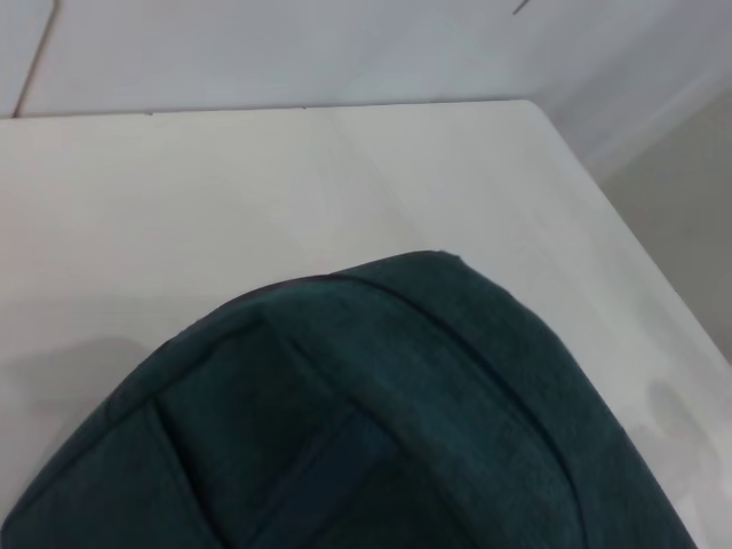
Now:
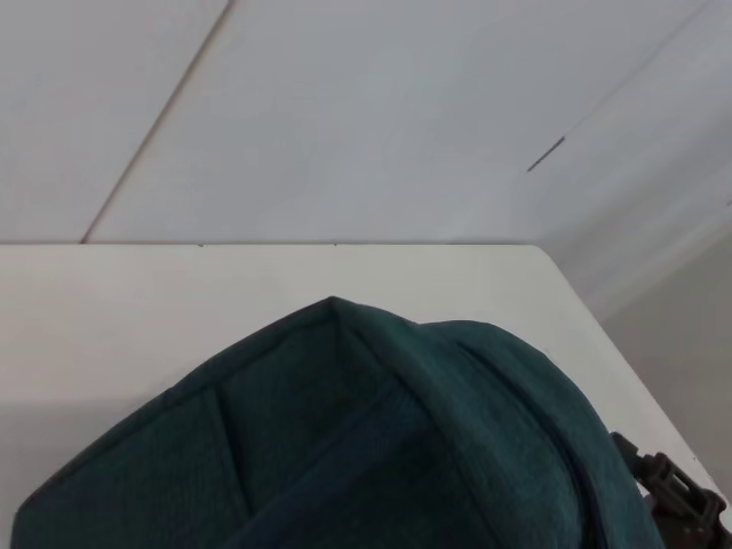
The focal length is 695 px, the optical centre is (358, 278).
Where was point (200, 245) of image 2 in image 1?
[150, 114]
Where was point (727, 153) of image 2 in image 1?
out of view
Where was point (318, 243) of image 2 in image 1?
[284, 107]
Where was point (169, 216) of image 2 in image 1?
[107, 82]
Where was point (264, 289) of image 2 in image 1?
[225, 160]
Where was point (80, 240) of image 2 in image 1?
[12, 114]
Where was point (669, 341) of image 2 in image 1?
[671, 196]
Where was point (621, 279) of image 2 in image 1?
[622, 134]
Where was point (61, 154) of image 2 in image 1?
out of view
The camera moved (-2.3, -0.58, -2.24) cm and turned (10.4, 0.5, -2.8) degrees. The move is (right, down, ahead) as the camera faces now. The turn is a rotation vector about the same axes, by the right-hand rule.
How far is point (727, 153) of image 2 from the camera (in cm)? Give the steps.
Match in image 1: out of view, so can't triangulate
Depth ≈ 92.4 cm
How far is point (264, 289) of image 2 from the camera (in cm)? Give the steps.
Match in image 1: (225, 160)
Lens distortion: small
Corrected for the turn = (225, 160) rotated by (-10.4, -0.5, 2.8) degrees = (224, 281)
Shift in x = 224 − 264 = -40 px
Pixels from centre = 224 − 358 = -134 px
Depth = (focal length × move right − pixels from centre × move ahead) / shift = (695 × (-2.3) − (-134) × (-2.24)) / (-40) = (-1598.5 − 300.16) / (-40) = -1898.66 / (-40) = 47.5 cm
